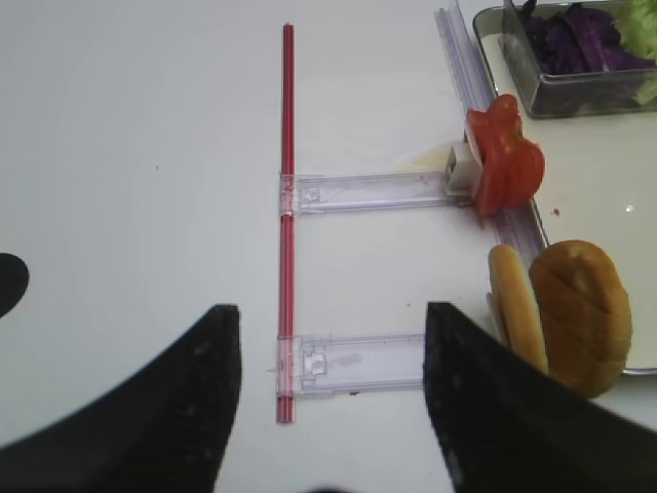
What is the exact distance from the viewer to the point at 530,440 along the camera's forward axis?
0.064 meters

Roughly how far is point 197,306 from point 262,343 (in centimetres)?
5.6

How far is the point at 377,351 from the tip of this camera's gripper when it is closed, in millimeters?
226

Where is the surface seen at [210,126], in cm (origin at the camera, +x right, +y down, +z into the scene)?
(-10.8, -8.7, 45.8)

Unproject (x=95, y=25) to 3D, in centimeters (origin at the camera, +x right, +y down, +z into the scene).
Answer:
(-25.3, -21.4, 55.0)

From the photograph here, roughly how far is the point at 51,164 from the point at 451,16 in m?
0.415

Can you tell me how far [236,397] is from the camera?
114 millimetres

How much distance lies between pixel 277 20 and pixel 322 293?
1.073 ft

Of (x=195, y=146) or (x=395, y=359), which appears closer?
(x=395, y=359)

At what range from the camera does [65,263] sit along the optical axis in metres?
0.384

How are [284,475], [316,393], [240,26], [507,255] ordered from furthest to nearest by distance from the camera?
[240,26]
[316,393]
[284,475]
[507,255]

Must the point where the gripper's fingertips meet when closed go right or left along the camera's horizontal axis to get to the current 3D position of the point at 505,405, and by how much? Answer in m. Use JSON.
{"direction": "right", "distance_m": 0.024}

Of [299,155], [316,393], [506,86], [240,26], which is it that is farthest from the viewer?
[240,26]

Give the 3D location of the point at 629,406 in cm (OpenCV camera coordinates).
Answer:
(18.5, 11.3, 31.2)

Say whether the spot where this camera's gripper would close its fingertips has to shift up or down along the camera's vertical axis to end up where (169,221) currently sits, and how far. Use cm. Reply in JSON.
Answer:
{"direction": "up", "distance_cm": 2.9}

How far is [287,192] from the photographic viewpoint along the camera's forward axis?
0.413 metres

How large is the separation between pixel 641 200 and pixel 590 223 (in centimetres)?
4.8

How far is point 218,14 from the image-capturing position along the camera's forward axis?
1.809 ft

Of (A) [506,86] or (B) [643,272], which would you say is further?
(A) [506,86]

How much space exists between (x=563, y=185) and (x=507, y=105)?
0.278 feet

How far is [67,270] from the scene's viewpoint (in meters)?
0.380

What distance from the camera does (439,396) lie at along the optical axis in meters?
0.106

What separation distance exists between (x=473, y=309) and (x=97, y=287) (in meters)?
0.272

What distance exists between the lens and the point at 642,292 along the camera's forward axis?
1.155 feet

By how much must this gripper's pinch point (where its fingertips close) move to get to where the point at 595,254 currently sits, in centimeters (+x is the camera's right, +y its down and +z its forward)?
(14.1, -1.1, 14.9)

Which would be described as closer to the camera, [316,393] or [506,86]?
[316,393]

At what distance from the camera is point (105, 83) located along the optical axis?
0.496 meters
